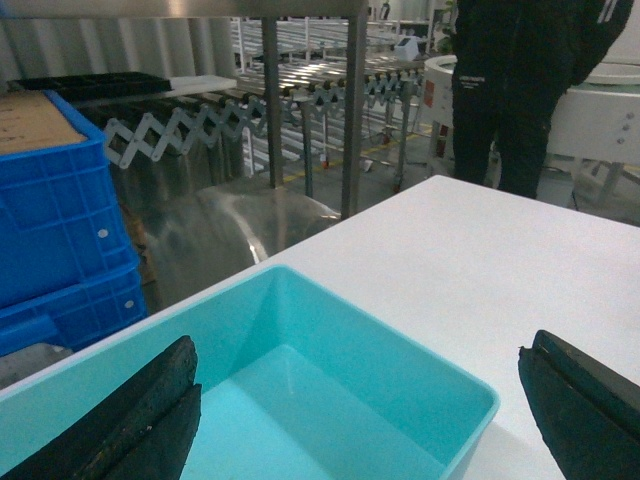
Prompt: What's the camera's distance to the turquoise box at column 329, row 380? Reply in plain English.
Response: Roughly 398 mm.

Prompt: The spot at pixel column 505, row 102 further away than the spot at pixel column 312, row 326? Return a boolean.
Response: true

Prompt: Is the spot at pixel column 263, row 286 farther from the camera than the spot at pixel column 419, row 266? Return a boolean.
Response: false

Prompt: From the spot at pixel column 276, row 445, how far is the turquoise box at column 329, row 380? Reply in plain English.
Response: Straight line: 80 mm.

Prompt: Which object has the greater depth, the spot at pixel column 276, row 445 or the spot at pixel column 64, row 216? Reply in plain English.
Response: I think the spot at pixel column 64, row 216.

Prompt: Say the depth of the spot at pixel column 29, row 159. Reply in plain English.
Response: Estimated at 392 mm.

